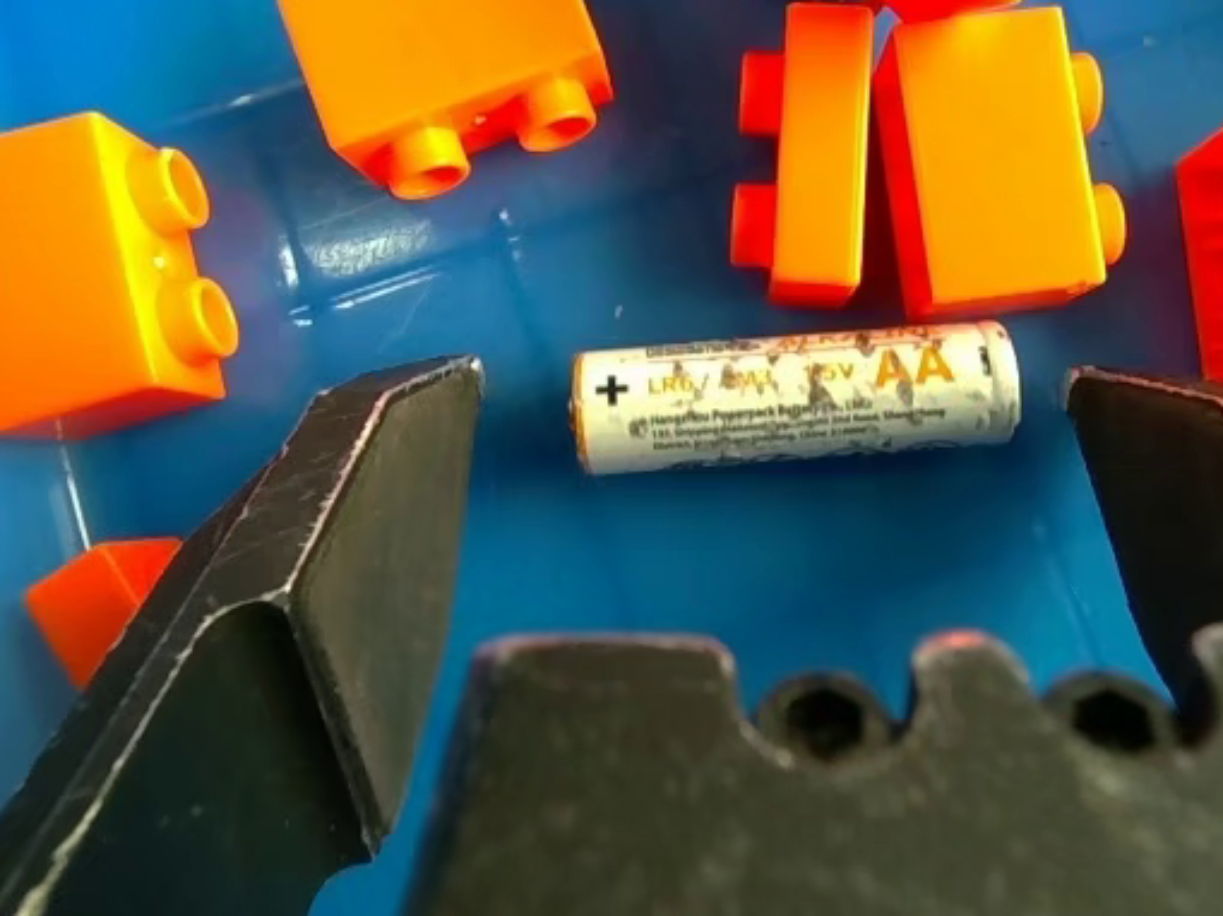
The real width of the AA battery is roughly 1.3 centimeters.
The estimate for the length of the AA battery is 4.8 centimeters.
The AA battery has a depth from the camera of 10.1 centimeters.
